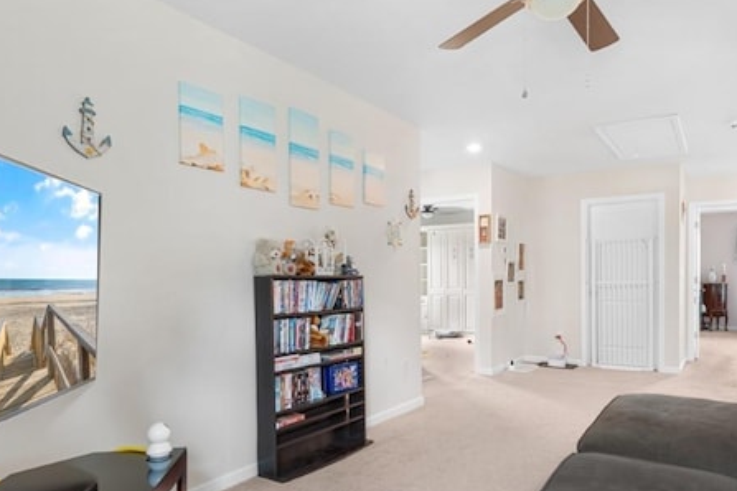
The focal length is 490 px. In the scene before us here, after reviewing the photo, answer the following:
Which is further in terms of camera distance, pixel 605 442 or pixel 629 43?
pixel 629 43

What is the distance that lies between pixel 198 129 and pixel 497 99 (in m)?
2.26

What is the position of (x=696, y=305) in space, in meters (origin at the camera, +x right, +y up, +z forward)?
(4.67, -0.86, 6.59)

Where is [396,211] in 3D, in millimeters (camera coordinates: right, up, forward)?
(253, 283, 4261)

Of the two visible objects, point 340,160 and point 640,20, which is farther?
point 340,160

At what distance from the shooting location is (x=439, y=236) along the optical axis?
31.8ft

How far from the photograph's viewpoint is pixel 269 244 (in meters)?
3.05

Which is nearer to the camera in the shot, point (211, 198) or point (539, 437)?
point (211, 198)

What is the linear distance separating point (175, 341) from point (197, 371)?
0.71ft

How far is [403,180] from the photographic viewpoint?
4.36 metres

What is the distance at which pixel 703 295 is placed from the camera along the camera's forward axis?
9.42 metres

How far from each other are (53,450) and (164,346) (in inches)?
25.0

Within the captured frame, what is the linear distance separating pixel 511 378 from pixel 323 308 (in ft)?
10.3

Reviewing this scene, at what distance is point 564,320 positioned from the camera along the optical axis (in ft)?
20.9

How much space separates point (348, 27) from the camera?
2856mm

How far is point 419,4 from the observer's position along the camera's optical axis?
2596mm

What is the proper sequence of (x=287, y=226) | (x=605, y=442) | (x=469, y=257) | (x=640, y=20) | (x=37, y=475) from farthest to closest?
(x=469, y=257)
(x=287, y=226)
(x=640, y=20)
(x=605, y=442)
(x=37, y=475)

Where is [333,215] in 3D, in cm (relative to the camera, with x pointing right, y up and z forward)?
(-25, 21, 364)

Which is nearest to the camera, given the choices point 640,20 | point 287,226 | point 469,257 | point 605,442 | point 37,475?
point 37,475

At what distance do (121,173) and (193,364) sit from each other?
3.38 feet

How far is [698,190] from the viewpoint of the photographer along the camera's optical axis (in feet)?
21.3

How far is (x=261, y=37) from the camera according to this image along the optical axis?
3000 millimetres

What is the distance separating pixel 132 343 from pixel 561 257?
557cm
